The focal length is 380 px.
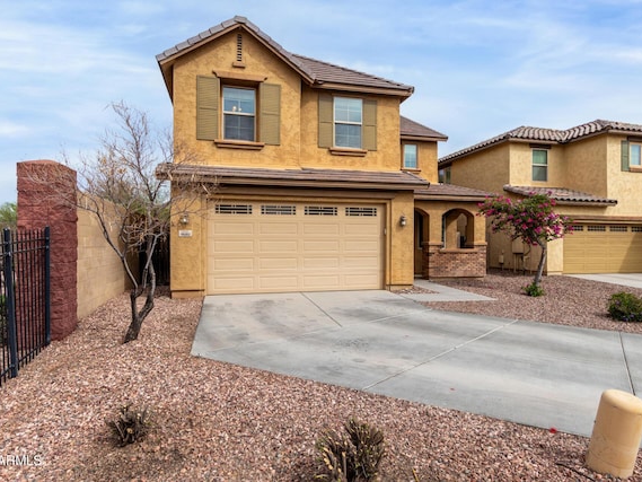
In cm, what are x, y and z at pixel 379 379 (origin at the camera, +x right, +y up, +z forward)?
(77, -183, 507)

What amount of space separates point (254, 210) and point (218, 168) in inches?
59.8

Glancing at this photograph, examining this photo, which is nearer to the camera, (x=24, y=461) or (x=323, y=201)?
(x=24, y=461)

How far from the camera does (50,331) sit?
6258 millimetres

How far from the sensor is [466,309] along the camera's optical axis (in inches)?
378

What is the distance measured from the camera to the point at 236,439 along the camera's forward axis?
3.58 m

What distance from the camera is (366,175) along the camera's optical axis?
469 inches

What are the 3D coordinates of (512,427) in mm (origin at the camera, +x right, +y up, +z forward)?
(1962, -1903, 3927)

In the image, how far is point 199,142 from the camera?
10.9 meters

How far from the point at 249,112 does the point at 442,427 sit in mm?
10130

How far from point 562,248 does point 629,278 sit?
2810mm

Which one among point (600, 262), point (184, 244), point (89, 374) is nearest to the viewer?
point (89, 374)

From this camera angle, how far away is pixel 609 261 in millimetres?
18828

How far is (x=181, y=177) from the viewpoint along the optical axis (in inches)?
313

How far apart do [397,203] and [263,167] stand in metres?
4.30

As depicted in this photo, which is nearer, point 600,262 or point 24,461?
point 24,461

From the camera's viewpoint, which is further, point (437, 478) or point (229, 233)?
point (229, 233)

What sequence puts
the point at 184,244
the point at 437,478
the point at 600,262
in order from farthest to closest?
the point at 600,262 > the point at 184,244 > the point at 437,478

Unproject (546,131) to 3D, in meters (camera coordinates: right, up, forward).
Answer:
(12.32, 5.98, 20.94)

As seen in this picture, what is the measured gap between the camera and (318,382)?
16.2 ft

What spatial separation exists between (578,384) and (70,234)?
8.12m

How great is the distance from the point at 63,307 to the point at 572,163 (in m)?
22.5

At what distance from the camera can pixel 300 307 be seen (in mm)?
9432
